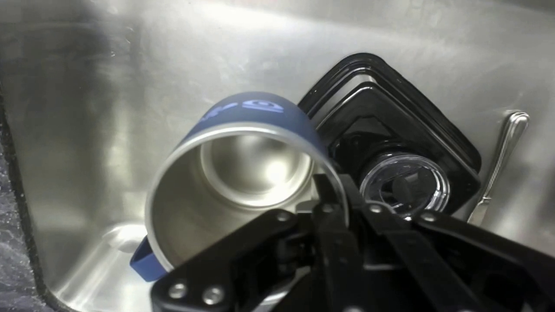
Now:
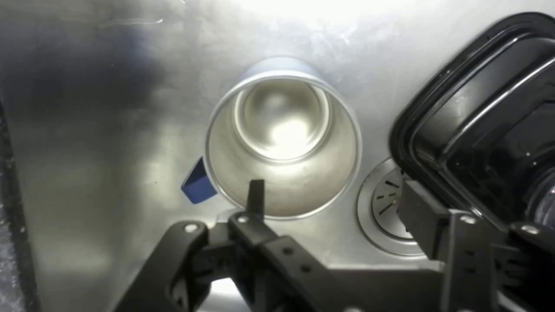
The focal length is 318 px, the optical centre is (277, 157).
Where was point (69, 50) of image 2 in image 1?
[47, 82]
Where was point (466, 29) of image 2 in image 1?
[323, 62]
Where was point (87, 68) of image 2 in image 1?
[61, 91]
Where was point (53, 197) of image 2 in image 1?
[41, 175]
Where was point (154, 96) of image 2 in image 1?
[111, 105]
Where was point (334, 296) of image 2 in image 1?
on the gripper
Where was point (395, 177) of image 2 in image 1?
hidden
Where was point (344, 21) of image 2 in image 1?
[239, 56]
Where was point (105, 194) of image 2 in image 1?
[79, 173]
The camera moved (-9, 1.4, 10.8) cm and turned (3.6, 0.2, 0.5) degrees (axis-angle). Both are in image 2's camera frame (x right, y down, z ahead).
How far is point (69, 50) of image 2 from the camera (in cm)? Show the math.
Match in image 1: (47, 82)
Lens distortion: small
Without the rotation = (47, 82) rotated by (-3.6, -0.2, -0.5) degrees = (48, 105)
Shift in y = 105 - 50 = 55 px
Pixels from centre = 105 - 157 = -52 px
Depth = (focal length · move down - pixels from centre · move ahead) / shift = (318 · 1.4 - (-52) · 10.8) / 55 = (445.2 - (-561.6)) / 55 = 1006.8 / 55 = 18.3 cm
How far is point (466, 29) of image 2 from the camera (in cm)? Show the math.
Match in image 1: (323, 62)
Lens distortion: small
Without the rotation = (323, 62) rotated by (-3.6, -0.2, -0.5) degrees = (320, 83)
Shift in x = 320 - 466 = -146 px
Pixels from centre = 320 - 277 = 43 px
Depth = (focal length · move right - pixels from centre · move ahead) / shift = (318 · (-9) - 43 · 10.8) / (-146) = (-2862 - 464.4) / (-146) = -3326.4 / (-146) = 22.8 cm
